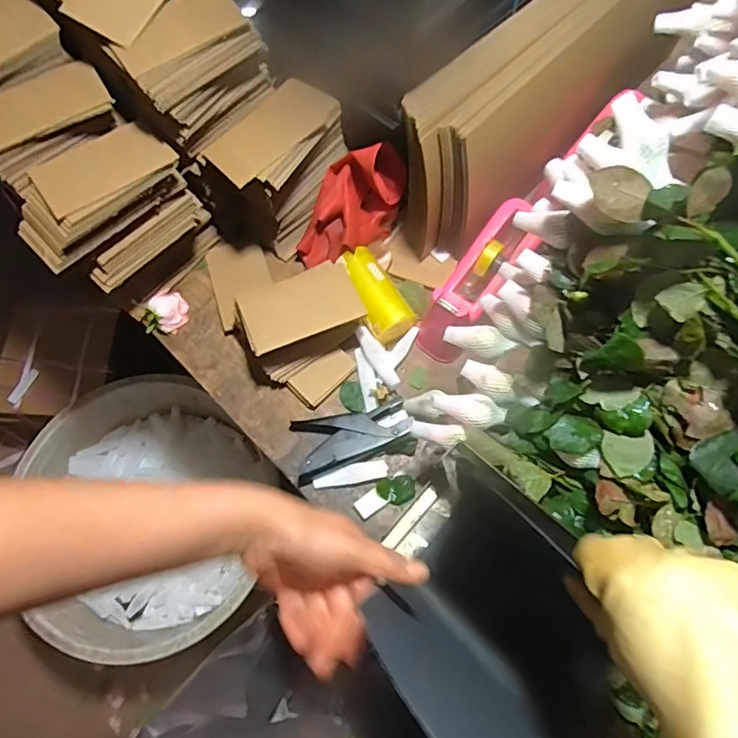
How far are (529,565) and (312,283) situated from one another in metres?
0.409

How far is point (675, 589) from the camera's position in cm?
28.7

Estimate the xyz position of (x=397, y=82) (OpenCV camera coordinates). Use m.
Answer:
(0.030, -0.304, 0.563)

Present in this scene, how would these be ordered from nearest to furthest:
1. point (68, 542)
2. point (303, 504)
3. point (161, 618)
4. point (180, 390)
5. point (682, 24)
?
1. point (68, 542)
2. point (303, 504)
3. point (682, 24)
4. point (161, 618)
5. point (180, 390)

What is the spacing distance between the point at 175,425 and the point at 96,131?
2.546ft

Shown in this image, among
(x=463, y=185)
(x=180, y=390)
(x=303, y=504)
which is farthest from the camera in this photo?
(x=180, y=390)

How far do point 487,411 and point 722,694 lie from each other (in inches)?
11.50

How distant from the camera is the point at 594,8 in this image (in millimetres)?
613

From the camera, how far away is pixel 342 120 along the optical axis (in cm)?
68.1

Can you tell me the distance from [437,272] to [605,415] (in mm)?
327

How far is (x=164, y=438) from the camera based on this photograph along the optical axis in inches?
49.18

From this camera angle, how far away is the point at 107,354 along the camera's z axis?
127.7cm

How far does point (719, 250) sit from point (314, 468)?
45.0cm

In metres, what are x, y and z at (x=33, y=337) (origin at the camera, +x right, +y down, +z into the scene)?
(-0.783, -0.074, 1.234)

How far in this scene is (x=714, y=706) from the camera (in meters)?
0.250

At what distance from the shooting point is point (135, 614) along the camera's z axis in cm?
109.3

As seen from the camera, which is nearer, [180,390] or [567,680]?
[567,680]

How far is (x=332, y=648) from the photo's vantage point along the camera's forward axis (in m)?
0.355

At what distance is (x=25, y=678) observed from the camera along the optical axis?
1.314 metres

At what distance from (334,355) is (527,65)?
40.1 centimetres

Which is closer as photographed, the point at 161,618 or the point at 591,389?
the point at 591,389

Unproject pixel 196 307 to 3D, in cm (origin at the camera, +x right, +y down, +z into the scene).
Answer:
(-23.4, -8.3, 72.0)

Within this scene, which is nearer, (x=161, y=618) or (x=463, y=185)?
(x=463, y=185)
